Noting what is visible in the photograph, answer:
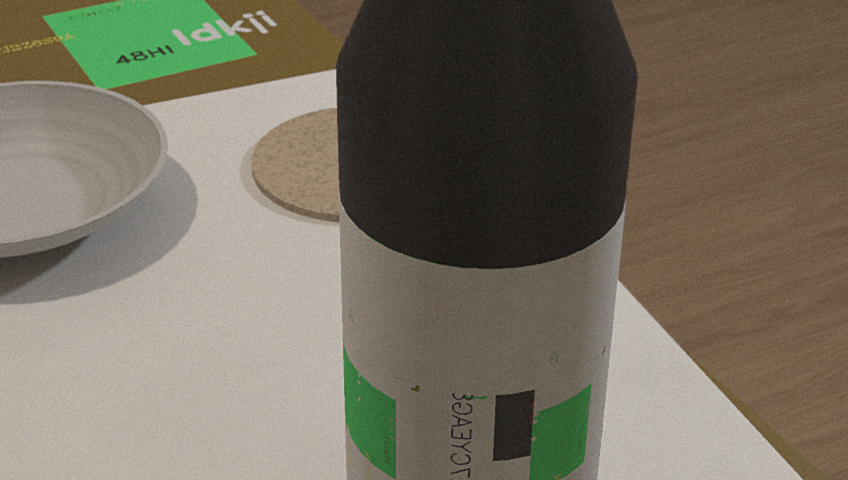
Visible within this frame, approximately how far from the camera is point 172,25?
0.815 m

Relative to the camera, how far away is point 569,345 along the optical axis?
382mm

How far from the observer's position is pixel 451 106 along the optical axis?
339 mm

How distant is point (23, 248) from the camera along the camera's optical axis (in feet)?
1.945

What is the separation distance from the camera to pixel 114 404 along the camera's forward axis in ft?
1.791

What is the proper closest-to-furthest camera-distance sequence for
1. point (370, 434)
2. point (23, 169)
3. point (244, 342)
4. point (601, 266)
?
point (601, 266) → point (370, 434) → point (244, 342) → point (23, 169)

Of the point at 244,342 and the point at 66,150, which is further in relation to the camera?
the point at 66,150

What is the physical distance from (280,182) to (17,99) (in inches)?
5.34

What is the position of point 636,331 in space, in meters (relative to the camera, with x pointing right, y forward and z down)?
(0.085, 0.586, 0.036)

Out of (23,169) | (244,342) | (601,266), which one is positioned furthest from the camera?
(23,169)

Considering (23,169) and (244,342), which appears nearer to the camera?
(244,342)

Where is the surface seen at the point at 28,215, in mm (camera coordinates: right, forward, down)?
(-173, 644, -11)

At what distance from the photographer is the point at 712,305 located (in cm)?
175.5

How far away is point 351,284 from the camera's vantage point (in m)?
0.389

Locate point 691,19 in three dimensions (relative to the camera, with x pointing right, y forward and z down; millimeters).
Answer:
(438, 2408, -361)

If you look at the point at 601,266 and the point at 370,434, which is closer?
the point at 601,266

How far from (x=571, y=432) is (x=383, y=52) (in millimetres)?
122

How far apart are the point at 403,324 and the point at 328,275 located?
0.242m

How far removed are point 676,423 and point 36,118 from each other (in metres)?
0.339

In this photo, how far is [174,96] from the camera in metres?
0.747

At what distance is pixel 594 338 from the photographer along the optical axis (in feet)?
1.280

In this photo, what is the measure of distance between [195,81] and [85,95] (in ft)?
0.265

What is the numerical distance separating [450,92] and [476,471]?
11.3 centimetres
